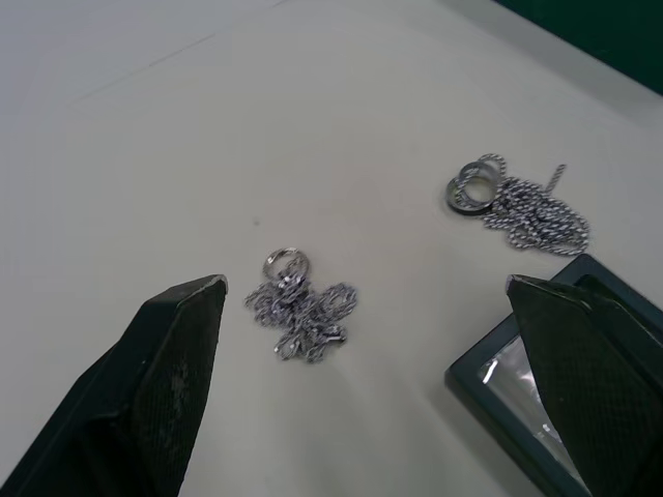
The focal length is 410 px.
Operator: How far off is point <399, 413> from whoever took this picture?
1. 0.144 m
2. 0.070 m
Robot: 1. 0.144 m
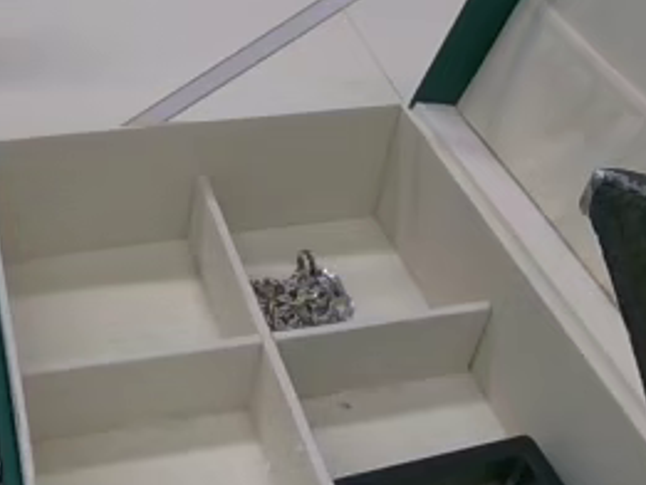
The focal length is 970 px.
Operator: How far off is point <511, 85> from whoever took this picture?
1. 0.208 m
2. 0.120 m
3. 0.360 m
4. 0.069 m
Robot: 3. 0.360 m
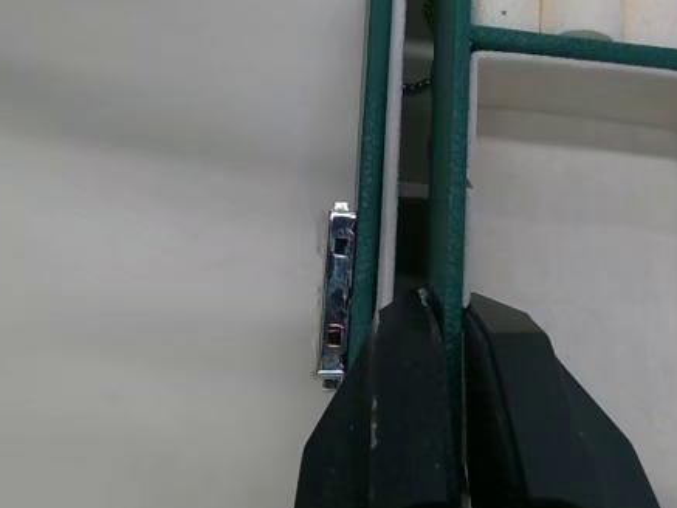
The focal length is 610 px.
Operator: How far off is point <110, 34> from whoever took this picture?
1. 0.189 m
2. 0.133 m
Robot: 1. 0.189 m
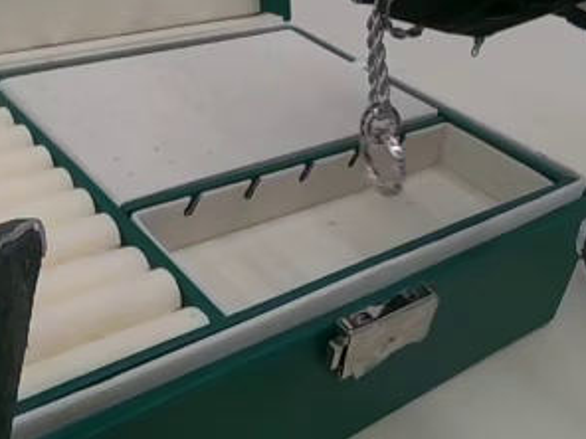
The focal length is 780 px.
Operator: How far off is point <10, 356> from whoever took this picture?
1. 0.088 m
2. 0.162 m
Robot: 1. 0.088 m
